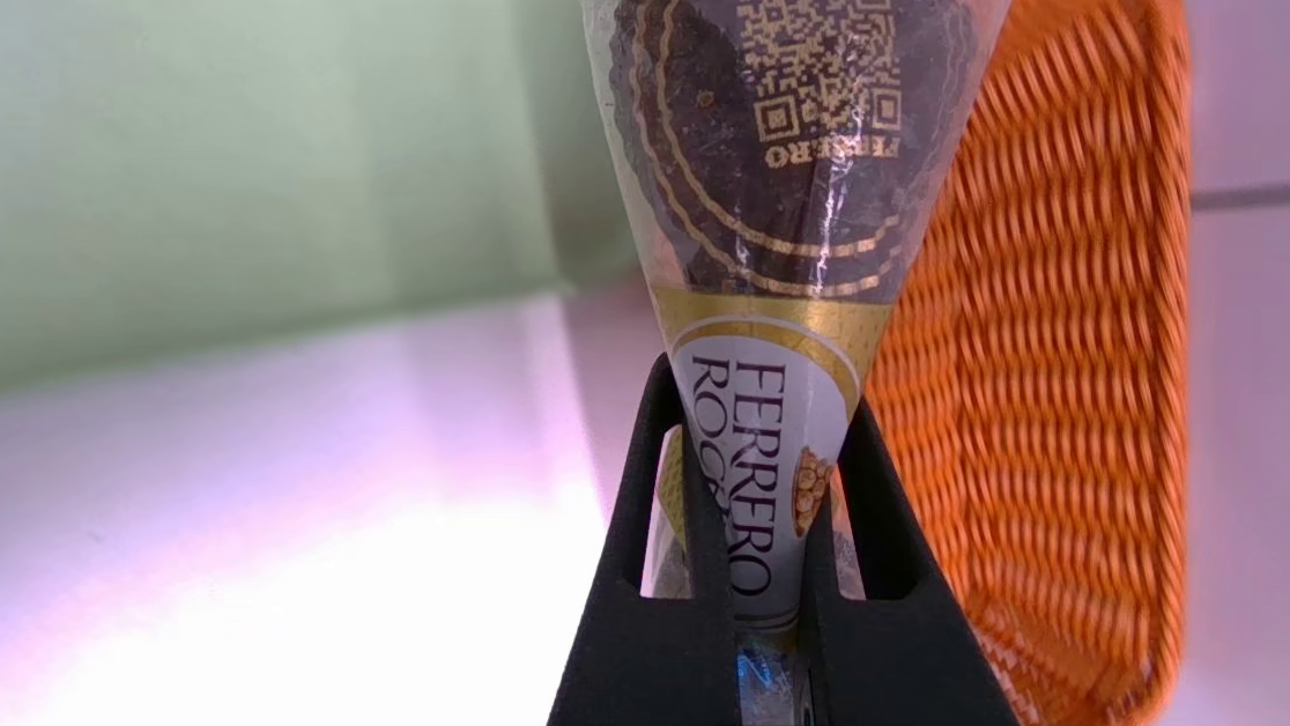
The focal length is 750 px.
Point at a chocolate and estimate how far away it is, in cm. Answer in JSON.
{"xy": [790, 74], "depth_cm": 6.9}
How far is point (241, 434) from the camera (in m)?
0.23
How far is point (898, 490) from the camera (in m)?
0.09
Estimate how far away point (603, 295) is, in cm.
27.3
